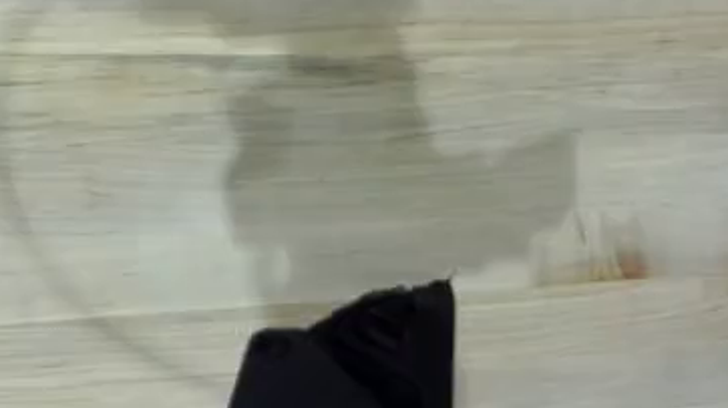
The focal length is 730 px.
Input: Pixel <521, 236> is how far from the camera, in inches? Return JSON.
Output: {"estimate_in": 17.2}
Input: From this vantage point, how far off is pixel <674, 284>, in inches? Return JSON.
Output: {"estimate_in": 17.8}
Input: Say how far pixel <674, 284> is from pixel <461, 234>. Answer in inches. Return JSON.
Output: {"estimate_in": 5.8}
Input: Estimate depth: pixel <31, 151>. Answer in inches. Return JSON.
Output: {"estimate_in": 15.8}
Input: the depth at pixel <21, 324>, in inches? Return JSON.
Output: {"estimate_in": 16.3}
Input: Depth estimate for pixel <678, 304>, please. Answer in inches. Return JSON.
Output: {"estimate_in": 17.9}
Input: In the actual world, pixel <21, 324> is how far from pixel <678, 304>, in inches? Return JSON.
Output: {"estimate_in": 15.3}
